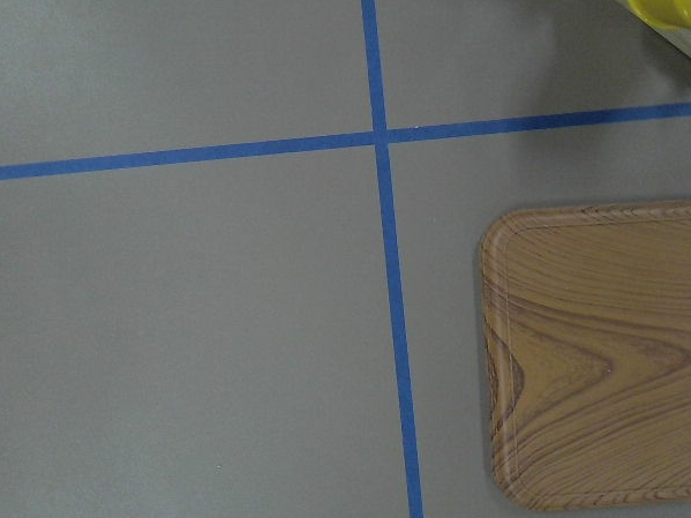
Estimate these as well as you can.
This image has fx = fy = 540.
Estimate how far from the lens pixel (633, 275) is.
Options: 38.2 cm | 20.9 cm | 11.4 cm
38.2 cm
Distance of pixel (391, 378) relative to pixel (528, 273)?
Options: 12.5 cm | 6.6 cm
12.5 cm
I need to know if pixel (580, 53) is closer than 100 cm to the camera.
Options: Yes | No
Yes
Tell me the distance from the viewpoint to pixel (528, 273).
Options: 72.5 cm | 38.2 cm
38.2 cm
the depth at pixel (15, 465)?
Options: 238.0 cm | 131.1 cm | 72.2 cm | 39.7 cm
39.7 cm
